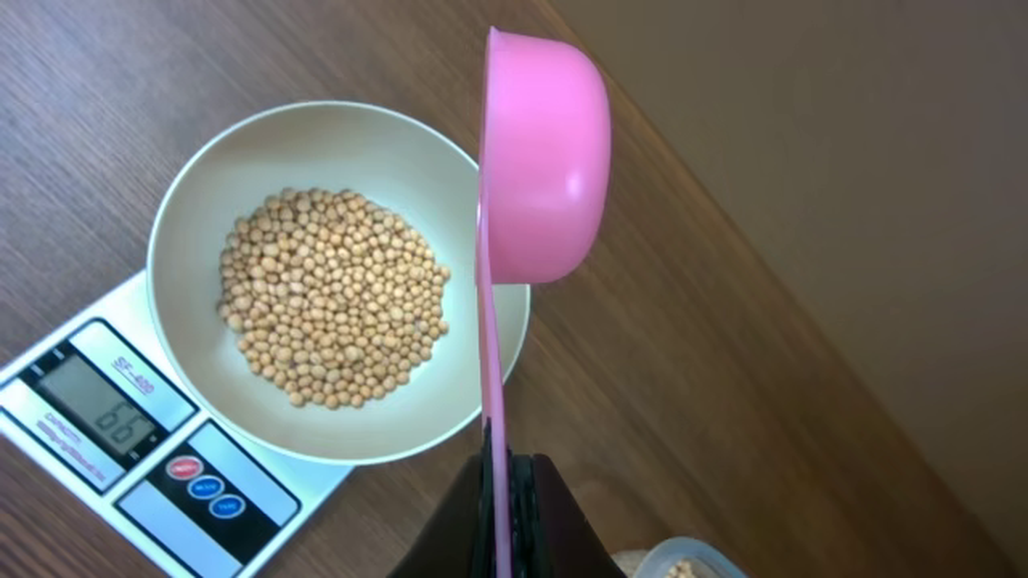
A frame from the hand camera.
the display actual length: 5 cm
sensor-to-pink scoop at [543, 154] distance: 10 cm
